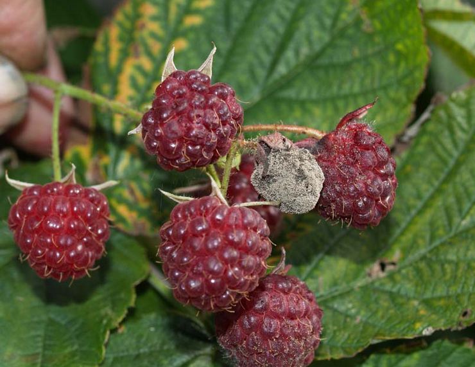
How far does the moldy raspberry at column 355, row 173 lie from the point of view of this shot?
A) 82 mm
B) 46 mm
C) 25 mm
D) 146 mm
D)
24 mm of clearance, enough for the fuzzy gray fungus?
A) Yes
B) No
A)
I'm about to grab the red raspberry at column 213, row 252. How wide is it (millimeters)?
16 mm
